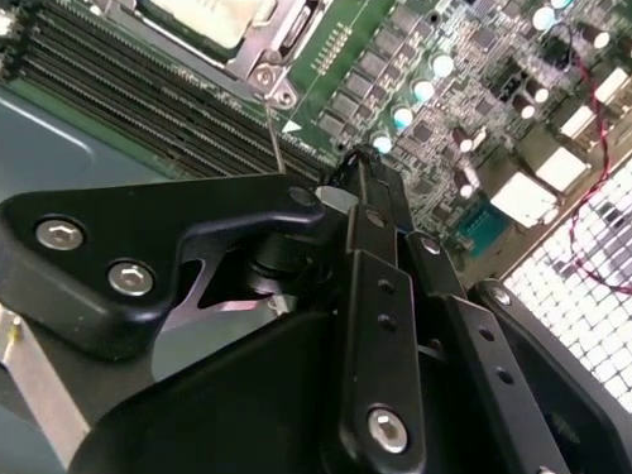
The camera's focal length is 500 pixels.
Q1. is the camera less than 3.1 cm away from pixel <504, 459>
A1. Nope.

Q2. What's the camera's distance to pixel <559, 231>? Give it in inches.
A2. 7.9 in.

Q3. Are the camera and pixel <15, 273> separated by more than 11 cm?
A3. Nope.

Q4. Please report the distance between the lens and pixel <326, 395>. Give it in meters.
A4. 0.073 m.

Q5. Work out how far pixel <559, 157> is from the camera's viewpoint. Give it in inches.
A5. 7.6 in.

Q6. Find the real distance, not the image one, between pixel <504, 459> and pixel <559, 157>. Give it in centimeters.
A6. 15.6 cm.

